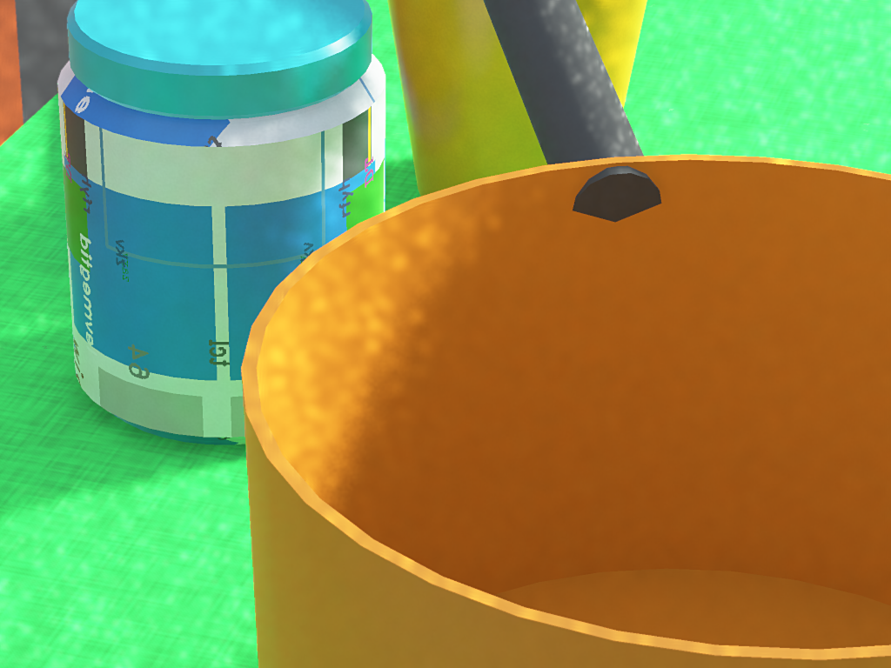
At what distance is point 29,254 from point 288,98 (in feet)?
0.566

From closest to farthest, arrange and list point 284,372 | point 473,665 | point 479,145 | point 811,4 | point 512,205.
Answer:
1. point 473,665
2. point 284,372
3. point 512,205
4. point 479,145
5. point 811,4

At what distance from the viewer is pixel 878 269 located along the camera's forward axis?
625 mm

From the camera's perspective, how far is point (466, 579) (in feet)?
2.151

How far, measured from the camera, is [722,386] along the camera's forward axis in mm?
649

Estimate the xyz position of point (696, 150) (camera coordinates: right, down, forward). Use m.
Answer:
(0.084, -0.062, 0.902)

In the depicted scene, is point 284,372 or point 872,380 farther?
point 872,380

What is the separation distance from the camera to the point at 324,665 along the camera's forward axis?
0.505 m

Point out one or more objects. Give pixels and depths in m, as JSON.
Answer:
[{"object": "jar", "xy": [205, 187], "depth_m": 0.687}]

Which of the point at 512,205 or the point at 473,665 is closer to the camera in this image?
the point at 473,665

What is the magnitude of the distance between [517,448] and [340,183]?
98 mm

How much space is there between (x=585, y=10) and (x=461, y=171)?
0.225 feet

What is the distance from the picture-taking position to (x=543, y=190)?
0.618 meters

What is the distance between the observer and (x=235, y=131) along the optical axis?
0.683 metres

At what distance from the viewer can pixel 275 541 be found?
0.512 meters

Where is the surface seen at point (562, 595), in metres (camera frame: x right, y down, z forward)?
(0.029, 0.064, 0.663)

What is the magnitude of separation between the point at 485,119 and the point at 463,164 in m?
0.020

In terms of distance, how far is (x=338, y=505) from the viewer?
23.98 inches
